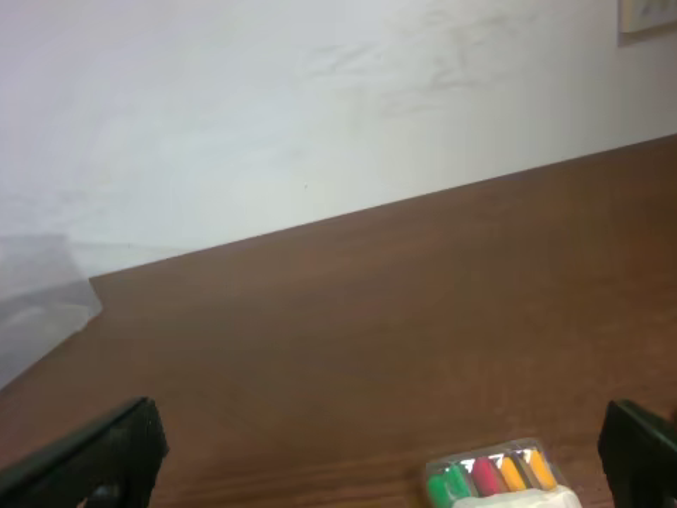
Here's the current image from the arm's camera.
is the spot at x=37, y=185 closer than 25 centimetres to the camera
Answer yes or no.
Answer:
No
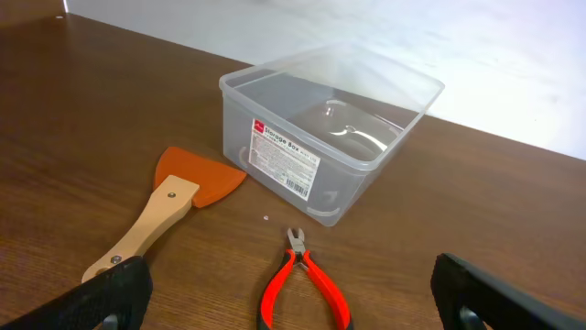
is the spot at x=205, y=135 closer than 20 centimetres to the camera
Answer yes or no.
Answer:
No
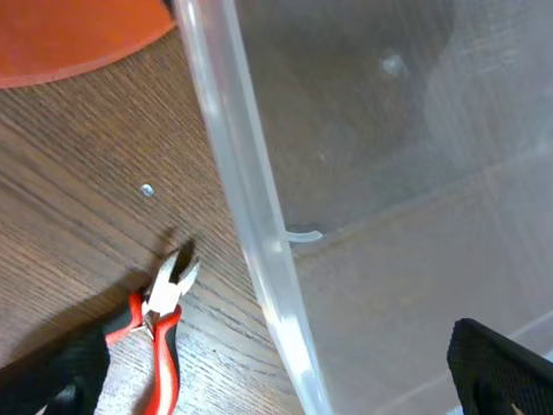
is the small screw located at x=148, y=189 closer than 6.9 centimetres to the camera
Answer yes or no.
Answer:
No
